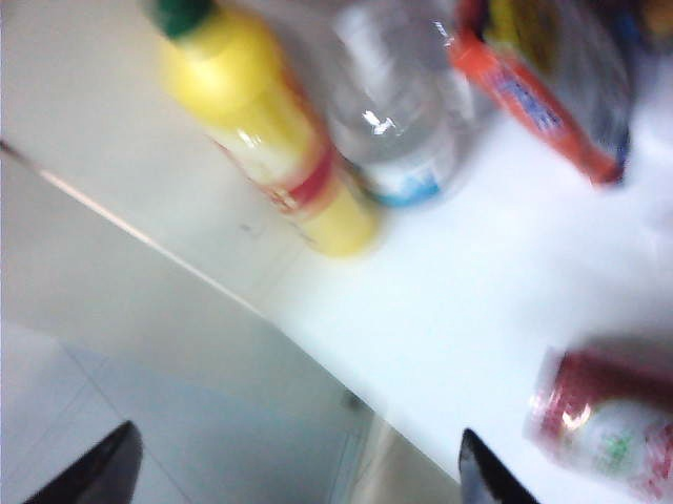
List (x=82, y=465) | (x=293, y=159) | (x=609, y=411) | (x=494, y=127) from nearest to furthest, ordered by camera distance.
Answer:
(x=82, y=465)
(x=609, y=411)
(x=293, y=159)
(x=494, y=127)

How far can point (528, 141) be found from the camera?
1.180ft

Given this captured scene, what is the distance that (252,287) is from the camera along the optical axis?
375 millimetres

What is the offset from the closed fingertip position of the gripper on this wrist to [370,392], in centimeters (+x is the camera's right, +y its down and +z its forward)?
(2.8, 5.8, 22.6)

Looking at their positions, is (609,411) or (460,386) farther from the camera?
(460,386)

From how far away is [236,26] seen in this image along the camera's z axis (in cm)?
21.1

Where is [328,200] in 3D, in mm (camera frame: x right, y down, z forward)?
(-9, -33, 315)

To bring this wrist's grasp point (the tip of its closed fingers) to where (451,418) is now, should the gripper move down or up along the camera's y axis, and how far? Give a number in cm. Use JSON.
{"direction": "down", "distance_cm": 6.7}

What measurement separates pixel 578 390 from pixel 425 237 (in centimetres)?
15.6

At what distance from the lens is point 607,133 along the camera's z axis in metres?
0.311

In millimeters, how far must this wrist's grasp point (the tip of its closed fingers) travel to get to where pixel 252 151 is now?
184

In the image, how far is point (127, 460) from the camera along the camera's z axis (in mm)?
89

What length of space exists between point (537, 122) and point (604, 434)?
0.586ft

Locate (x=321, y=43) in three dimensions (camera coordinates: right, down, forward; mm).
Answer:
(-12, -120, 278)

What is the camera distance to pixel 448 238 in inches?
13.69

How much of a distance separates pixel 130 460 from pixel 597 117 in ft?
1.049

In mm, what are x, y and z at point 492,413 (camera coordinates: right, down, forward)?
(91, 98, 290)

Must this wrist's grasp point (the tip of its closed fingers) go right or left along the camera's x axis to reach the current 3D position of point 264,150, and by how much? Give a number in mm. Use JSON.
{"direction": "left", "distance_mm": 33}

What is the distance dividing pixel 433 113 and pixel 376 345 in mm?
163

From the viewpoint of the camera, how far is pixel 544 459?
0.271m

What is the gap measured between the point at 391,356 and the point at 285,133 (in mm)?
166

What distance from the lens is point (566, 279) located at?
307 millimetres

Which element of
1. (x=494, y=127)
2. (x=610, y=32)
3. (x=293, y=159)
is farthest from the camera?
(x=494, y=127)

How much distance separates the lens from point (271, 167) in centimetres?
26.6

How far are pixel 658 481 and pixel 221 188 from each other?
27.4 cm

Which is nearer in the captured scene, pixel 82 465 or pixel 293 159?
pixel 82 465
